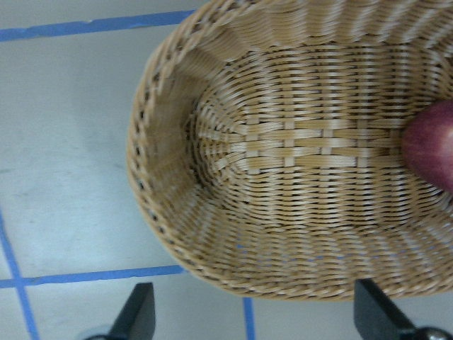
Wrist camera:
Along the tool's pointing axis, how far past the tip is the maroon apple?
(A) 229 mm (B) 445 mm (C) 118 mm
C
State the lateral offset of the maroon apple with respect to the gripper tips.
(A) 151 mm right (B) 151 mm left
A
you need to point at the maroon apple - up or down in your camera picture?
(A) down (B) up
B
